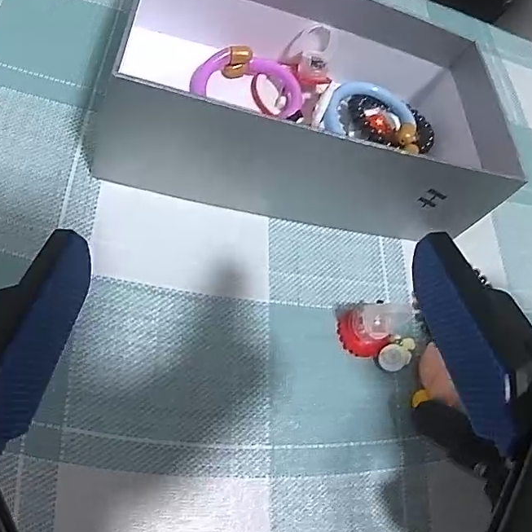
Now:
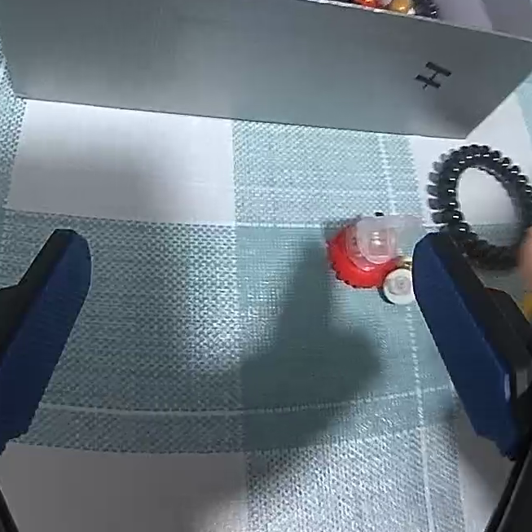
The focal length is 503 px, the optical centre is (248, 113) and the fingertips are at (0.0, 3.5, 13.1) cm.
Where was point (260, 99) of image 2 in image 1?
[292, 204]
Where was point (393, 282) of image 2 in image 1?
[387, 354]
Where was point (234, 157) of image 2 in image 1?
[269, 248]
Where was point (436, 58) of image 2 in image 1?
[435, 186]
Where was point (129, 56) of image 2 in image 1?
[203, 162]
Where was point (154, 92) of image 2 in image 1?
[209, 188]
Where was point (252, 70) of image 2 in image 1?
[295, 183]
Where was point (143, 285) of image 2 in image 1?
[191, 343]
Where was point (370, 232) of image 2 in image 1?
[373, 314]
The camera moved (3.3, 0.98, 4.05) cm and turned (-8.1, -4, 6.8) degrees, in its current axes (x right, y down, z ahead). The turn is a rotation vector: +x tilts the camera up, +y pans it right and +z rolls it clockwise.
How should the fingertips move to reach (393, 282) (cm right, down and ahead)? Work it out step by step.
In image 1: (387, 354)
Lens distortion: too large to triangulate
Depth by eye ≈ 15.1 cm
Right of the camera ≈ 4.7 cm
Down from the camera ≈ 5.5 cm
Offset = (right, down, depth) − fingertips = (4.7, 5.5, 15.1) − (0.0, 3.5, 13.1) = (4.7, 2.0, 2.0) cm
Between the fingers? no
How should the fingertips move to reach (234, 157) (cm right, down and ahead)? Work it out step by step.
In image 1: (269, 248)
Lens distortion: small
Without the rotation = (269, 248) rotated by (8.1, 4, -6.8) degrees = (315, 169)
Disparity in x = 315 − 234 = 81 px
Pixels from centre = 315 − 248 = 67 px
Depth = (focal length × move right − pixels from centre × move ahead) / disparity = (503 × 3.3 − 67 × 4.05) / 81 = (1659.9 − 271.35) / 81 = 1388.55 / 81 = 17.1 cm
Right of the camera = (x − centre x) × depth / focal length = (234 − 248) × 17.1 / 503 = -0.5 cm
Down from the camera = (y − centre y) × depth / focal length = (157 − 113) × 17.1 / 503 = 1.5 cm
Offset = (right, down, depth) − fingertips = (-0.5, 1.5, 17.1) − (0.0, 3.5, 13.1) = (-0.5, -2.0, 4.0) cm
Between the fingers? no
